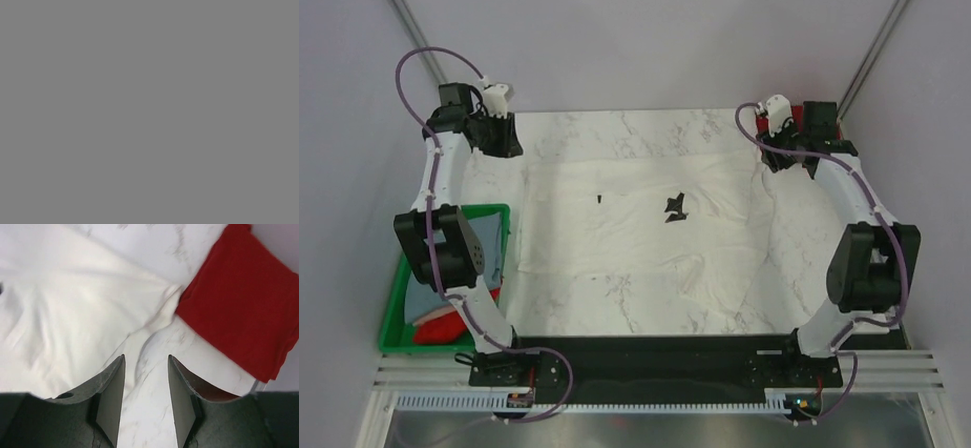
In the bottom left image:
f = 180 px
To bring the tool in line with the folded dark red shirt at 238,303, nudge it right.
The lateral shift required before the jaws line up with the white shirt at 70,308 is 4.7 inches to the left.
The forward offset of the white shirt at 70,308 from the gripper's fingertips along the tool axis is 5.5 inches.
